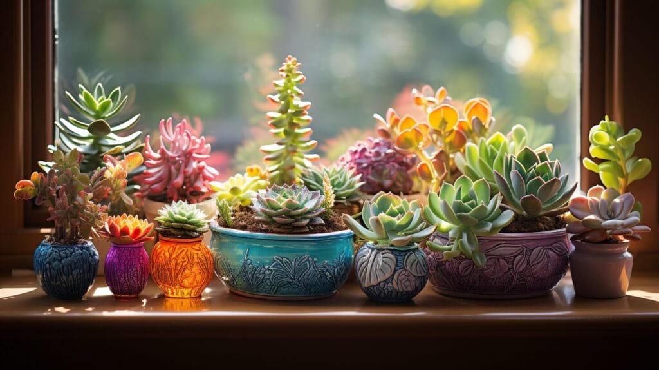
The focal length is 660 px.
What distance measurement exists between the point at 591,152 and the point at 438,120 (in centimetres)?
25

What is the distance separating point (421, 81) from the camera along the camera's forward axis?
1227 millimetres

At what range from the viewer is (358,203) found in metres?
1.09

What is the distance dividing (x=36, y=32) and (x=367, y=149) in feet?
2.00

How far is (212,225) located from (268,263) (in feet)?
0.38

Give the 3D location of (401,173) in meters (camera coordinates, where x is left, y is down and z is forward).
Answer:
(-0.12, -0.02, 1.12)

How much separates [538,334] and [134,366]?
58 cm

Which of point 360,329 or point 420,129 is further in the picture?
point 420,129

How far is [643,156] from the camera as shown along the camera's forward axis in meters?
1.17

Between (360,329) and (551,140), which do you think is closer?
(360,329)

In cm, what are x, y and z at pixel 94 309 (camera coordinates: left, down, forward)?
(32, 17, 91)

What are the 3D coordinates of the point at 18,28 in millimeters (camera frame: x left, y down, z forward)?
(525, -264, 1119)

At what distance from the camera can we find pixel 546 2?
1.22 m

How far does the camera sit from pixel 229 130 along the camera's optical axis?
1.22m

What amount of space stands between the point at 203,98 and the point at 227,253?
370 mm

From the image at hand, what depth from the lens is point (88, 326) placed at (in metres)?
0.86

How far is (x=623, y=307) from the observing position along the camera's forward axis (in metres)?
0.93

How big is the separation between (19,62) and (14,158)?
16 centimetres

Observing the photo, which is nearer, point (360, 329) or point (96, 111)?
point (360, 329)

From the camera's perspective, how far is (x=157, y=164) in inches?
42.4

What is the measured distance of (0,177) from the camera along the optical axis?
1.13m
